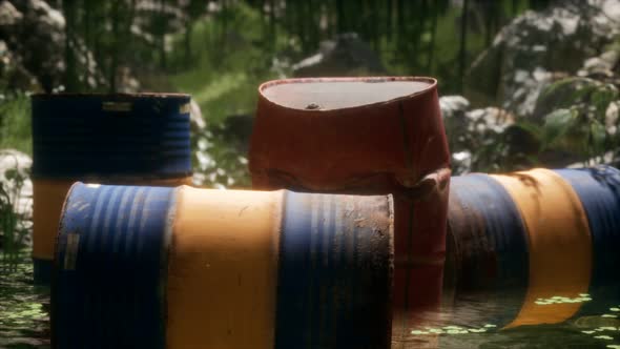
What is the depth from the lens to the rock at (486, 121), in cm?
757.0
